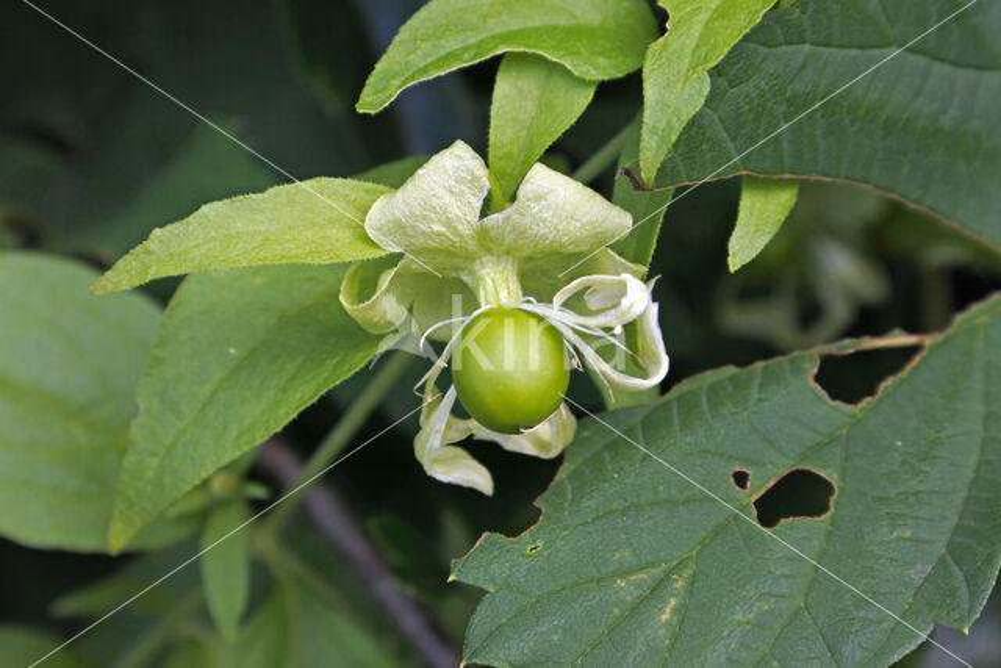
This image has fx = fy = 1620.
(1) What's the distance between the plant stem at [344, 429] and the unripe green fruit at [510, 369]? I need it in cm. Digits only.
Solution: 3.2
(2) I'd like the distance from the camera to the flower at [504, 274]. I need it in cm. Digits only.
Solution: 11.6
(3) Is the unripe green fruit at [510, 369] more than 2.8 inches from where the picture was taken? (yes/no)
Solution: yes
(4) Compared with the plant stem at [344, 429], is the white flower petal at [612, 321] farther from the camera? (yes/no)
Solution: no
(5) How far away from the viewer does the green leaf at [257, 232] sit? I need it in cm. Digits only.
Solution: 10.9
